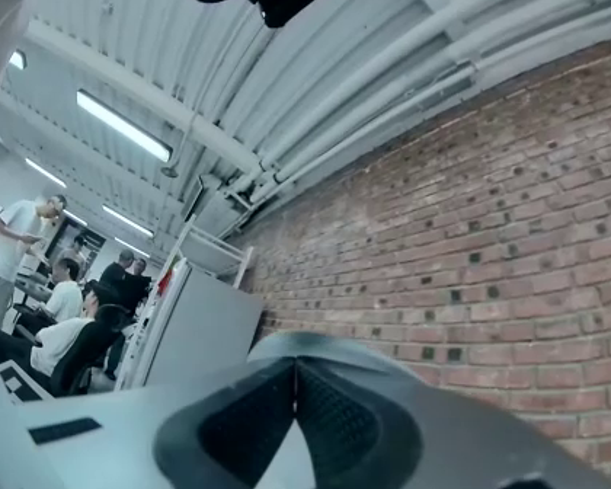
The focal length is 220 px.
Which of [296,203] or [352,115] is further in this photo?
[296,203]

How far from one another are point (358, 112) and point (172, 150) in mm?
1723

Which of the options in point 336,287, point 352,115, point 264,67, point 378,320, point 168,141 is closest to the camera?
point 378,320

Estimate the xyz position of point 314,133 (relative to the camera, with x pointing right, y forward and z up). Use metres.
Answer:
(0.077, 1.599, 0.865)

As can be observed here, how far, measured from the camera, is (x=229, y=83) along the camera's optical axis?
4.907 feet

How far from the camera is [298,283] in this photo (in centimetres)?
128.0

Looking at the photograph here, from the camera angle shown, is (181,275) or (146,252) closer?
(181,275)

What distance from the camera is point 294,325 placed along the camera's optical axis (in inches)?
43.76

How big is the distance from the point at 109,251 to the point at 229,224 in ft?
16.005

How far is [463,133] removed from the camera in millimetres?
856

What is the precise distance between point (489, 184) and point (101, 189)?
6.020 m

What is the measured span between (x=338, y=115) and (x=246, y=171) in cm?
106.1

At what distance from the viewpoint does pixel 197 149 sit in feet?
7.366

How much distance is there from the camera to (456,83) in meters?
0.862

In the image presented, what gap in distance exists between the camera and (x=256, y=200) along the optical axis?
2110mm

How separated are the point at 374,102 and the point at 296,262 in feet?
3.517

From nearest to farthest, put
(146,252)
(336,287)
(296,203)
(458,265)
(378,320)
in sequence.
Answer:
(458,265) → (378,320) → (336,287) → (296,203) → (146,252)

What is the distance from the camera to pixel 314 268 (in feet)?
4.029

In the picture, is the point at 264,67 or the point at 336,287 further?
the point at 264,67

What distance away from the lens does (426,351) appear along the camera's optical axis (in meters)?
0.584

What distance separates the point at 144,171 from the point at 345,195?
320.6 centimetres

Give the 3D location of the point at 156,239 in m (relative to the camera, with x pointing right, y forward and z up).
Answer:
(-3.611, 4.689, 0.124)

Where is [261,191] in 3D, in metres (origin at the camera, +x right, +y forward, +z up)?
(-0.411, 1.980, 0.494)
